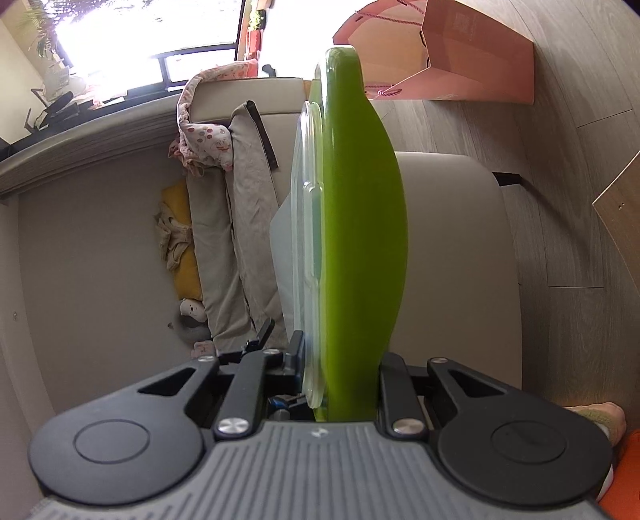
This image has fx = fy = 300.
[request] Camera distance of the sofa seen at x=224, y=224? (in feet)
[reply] The camera is 5.5 feet from the sofa seen at x=224, y=224.
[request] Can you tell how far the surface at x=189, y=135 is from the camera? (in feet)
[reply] Around 3.5 feet.
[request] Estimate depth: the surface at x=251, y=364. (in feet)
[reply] About 0.3 feet.
